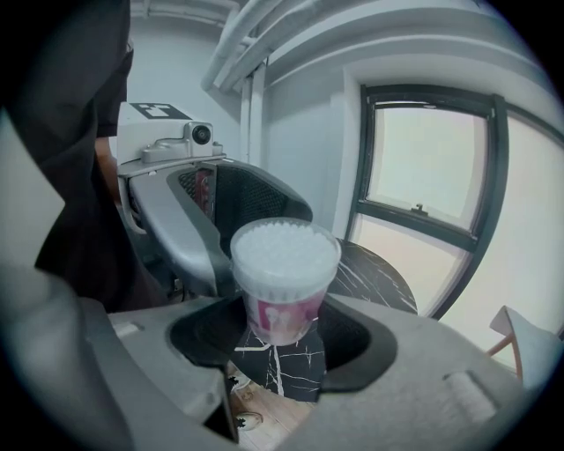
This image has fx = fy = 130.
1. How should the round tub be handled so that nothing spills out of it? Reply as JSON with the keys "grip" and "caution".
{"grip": "Hold it gently by the sides and keep it upright", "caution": "Avoid squeezing hard or tipping it, as the thin plastic could flex or the contents could spill"}
2. Need to know if the spot at 319,214 is further from the camera than the spot at 226,314. Return a boolean.
True
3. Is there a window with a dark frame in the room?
Yes, there is a dark-framed window on the right.
4. Figure out whether the spot at 285,245 or the spot at 345,130 is nearer the camera.
spot at 285,245
5. depth of the cotton swab container at 285,290
Answer in meters. Digits only.
0.053
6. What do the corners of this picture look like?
Dark, with a round fisheye vignette
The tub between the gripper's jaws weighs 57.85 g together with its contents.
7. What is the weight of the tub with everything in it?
The tub and its contents weigh 57.85 g.
